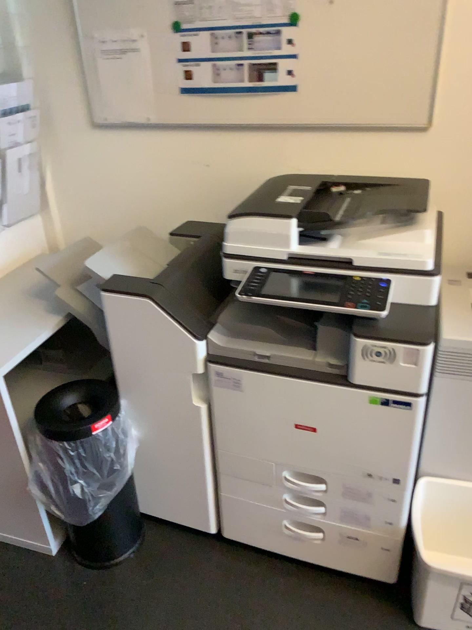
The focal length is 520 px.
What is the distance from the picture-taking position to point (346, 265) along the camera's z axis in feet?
4.53

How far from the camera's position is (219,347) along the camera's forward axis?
1.47 meters

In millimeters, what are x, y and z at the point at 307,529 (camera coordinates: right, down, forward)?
(226, 690, 1627)

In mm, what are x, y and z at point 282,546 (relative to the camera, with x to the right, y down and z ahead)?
(156, 779, 1704)

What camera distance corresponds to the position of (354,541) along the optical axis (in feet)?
5.20

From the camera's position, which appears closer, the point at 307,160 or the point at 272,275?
the point at 272,275

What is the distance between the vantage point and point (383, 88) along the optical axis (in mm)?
1607

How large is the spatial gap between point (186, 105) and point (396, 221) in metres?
0.84

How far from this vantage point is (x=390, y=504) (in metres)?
1.47

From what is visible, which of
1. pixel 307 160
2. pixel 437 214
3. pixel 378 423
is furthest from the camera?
pixel 307 160

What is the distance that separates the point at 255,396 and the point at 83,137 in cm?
125

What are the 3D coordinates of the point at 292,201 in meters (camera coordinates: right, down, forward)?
(0.16, -0.30, 1.49)

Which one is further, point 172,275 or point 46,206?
point 46,206

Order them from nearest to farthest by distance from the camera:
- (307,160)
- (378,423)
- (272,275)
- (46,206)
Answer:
(378,423), (272,275), (307,160), (46,206)

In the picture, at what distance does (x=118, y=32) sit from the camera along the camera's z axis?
1776mm

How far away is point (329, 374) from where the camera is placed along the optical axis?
1372mm

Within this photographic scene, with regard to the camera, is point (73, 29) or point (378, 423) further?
point (73, 29)

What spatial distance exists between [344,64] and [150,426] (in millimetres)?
1286

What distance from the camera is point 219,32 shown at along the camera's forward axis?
167cm

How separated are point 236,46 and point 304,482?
4.52 feet

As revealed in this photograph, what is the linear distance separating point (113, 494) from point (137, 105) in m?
1.34

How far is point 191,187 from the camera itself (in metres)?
1.98

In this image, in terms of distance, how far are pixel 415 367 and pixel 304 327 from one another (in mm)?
338
